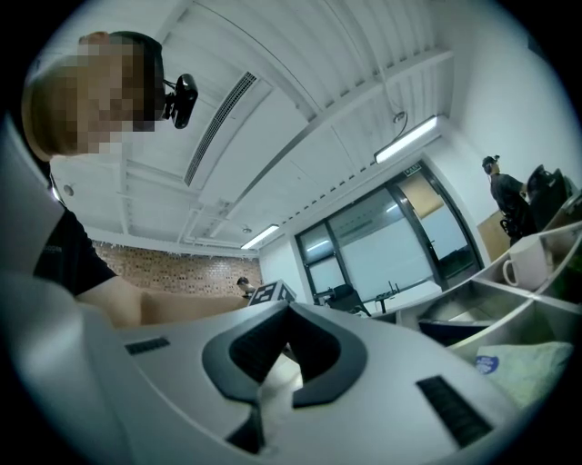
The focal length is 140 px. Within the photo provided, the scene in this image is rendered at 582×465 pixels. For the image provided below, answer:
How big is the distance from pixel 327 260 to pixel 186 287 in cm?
338.1

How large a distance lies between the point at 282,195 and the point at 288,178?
17.09 inches

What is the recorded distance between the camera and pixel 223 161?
1345 mm

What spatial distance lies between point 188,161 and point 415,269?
13.166 feet

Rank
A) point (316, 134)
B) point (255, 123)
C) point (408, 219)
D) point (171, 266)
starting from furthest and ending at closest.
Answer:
point (171, 266), point (408, 219), point (316, 134), point (255, 123)

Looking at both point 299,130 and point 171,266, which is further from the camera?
point 171,266

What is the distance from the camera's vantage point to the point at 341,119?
1.483m

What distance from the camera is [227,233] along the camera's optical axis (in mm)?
3277

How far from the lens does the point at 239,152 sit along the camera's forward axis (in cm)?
131.0

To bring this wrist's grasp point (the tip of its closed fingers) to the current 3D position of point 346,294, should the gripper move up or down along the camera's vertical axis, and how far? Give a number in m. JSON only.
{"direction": "down", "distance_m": 0.865}

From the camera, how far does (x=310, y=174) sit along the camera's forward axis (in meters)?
2.310

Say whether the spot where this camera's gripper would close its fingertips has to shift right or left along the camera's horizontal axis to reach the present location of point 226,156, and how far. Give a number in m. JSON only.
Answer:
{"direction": "left", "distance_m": 0.703}

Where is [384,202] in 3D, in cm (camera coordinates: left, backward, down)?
(-195.8, -256.7, -60.2)

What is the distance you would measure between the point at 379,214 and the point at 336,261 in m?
1.361

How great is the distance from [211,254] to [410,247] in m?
4.536

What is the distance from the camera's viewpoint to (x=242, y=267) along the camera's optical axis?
3772 mm

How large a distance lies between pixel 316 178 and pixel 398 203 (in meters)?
1.763

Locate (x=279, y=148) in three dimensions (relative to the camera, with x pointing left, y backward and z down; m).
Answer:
(0.137, -1.395, -0.927)

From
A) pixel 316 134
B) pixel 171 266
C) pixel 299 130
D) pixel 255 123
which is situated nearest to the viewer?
pixel 255 123

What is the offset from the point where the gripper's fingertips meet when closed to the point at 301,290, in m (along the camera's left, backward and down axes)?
(-0.231, -2.964, 1.333)

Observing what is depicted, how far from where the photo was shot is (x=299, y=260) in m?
3.408

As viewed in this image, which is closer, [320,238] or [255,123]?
[255,123]

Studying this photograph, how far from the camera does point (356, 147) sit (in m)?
1.964

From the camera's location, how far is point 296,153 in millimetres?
1650

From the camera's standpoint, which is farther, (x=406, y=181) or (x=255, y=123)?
(x=406, y=181)

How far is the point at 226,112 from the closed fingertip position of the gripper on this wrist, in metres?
1.488

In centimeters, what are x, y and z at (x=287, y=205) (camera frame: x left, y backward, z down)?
(8.9, -294.7, -55.7)
